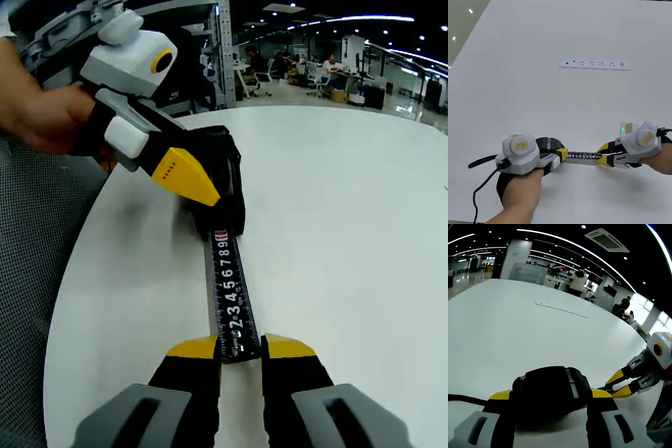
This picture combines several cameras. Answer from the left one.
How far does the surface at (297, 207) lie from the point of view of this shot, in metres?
0.220 m
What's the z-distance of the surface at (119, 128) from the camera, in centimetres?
12.8 cm
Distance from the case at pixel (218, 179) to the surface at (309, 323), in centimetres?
12.6 cm
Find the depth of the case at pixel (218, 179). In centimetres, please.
16.3 cm
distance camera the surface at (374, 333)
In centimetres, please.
11.5 cm
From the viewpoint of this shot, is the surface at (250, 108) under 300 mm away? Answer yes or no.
no
